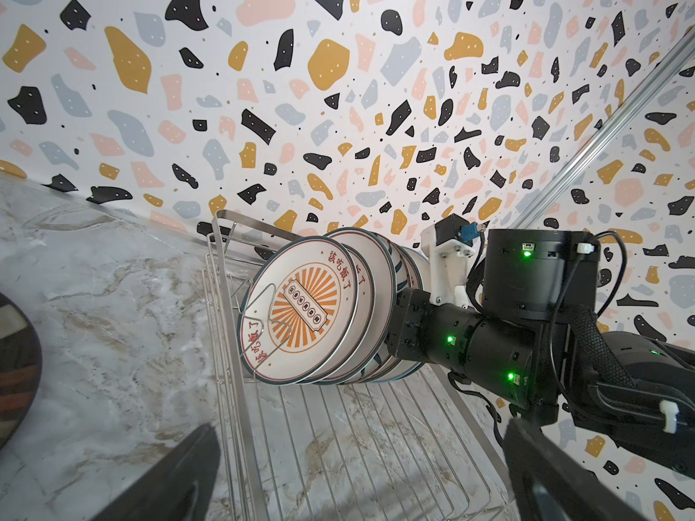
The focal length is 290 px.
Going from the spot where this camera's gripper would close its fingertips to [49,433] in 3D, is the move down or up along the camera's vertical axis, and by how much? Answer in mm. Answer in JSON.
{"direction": "down", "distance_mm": 71}

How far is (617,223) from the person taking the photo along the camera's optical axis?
0.628 metres

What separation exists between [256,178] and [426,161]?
0.338 metres

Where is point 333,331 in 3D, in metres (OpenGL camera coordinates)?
(-0.015, -0.074, -0.324)

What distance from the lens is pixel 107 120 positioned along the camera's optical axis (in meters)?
0.407

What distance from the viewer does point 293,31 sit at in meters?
0.414

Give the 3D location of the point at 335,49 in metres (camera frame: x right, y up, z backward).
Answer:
(-0.016, 0.290, -0.441)

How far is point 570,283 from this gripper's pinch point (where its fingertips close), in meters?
0.178

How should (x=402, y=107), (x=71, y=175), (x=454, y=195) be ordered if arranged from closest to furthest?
(x=71, y=175)
(x=402, y=107)
(x=454, y=195)

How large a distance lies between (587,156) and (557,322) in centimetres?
72.7

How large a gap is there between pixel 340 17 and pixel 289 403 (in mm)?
497

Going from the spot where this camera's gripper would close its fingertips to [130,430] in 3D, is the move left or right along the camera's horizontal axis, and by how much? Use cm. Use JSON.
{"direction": "left", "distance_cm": 19.5}

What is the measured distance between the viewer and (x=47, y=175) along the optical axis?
420 mm

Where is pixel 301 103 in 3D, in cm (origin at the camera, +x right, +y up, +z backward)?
(-7.0, 22.8, -46.9)

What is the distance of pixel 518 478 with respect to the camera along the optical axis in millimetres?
81

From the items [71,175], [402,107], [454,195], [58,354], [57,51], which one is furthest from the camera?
[454,195]

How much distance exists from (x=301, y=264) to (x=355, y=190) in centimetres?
24.6

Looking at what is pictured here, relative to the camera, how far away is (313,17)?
412 mm

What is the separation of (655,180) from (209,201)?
2.943 feet

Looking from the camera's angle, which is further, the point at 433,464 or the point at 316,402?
the point at 433,464

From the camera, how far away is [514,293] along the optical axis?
0.199m

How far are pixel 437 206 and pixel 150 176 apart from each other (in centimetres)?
55.5

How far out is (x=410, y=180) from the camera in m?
0.615

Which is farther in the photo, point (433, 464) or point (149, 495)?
point (433, 464)

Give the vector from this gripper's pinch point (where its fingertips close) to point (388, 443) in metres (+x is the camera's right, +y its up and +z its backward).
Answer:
(0.055, -0.195, -0.320)

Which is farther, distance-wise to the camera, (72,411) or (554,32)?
(554,32)

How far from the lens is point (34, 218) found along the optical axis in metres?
0.360
